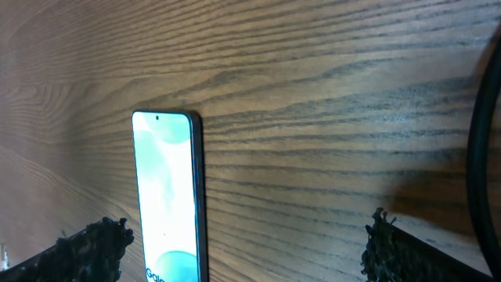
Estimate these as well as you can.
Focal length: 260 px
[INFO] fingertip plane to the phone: 89 mm
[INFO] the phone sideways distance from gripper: left 57 mm
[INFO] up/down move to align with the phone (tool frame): up 4 mm
